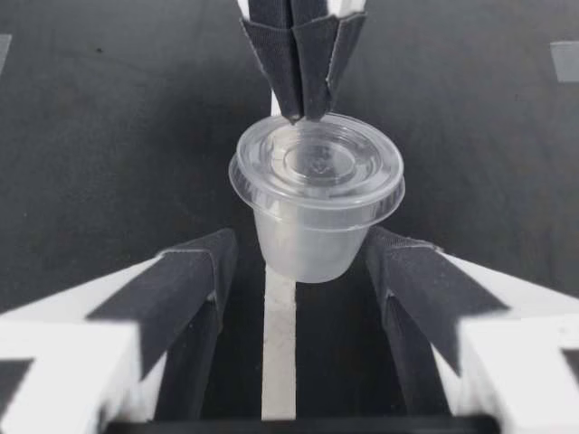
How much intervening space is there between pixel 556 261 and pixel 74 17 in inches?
7.14

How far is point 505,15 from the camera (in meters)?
0.209

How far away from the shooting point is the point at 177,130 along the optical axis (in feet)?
0.612

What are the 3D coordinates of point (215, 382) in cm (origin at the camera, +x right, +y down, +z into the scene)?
(-2.5, 4.6, 15.5)

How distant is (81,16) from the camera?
8.09 inches

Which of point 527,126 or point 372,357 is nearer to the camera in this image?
point 372,357

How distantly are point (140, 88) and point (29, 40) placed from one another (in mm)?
46

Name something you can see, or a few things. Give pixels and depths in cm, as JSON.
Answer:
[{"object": "white tape strip", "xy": [279, 353], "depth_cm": 15.9}]

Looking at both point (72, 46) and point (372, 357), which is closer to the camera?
point (372, 357)

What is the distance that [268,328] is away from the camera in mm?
161

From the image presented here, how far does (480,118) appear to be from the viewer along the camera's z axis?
0.191 metres

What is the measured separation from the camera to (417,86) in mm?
196

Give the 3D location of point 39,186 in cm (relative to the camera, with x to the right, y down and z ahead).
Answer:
(-8.3, -0.8, 17.8)

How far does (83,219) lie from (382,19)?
123 mm

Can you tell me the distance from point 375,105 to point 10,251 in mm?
122

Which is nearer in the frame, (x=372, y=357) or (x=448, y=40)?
(x=372, y=357)

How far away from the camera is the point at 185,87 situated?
0.194 meters

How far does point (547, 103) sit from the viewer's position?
0.194 m
